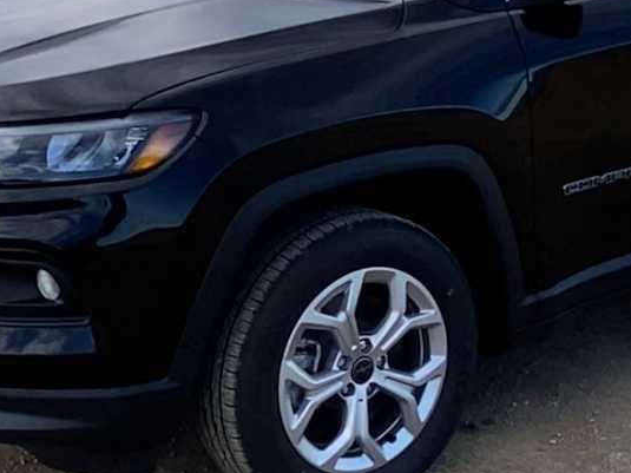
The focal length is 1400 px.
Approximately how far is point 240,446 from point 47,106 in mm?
936

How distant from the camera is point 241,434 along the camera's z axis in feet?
11.2

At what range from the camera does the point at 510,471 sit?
393 cm

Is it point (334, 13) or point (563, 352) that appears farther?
point (563, 352)

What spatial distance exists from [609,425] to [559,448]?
238mm

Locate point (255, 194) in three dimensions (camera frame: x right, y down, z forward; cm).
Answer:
(-14, -10, 331)

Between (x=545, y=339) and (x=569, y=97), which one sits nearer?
(x=569, y=97)

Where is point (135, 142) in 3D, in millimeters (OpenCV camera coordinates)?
(-406, -215, 3196)

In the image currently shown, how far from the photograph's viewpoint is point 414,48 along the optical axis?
11.6ft

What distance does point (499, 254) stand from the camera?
12.3ft

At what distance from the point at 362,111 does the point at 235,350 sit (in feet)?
2.16

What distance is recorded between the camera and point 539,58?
3721 mm

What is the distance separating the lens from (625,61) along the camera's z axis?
387 cm

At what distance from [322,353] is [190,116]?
2.41ft

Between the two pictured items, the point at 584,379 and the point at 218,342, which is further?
the point at 584,379

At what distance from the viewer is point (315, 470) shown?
358 cm

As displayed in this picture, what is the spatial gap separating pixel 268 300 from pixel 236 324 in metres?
0.10

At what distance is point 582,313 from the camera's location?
4.08m

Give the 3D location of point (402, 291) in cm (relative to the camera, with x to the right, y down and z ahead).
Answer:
(23, 14, 361)

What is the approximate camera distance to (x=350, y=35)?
11.5 feet

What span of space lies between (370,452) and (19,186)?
1161 mm
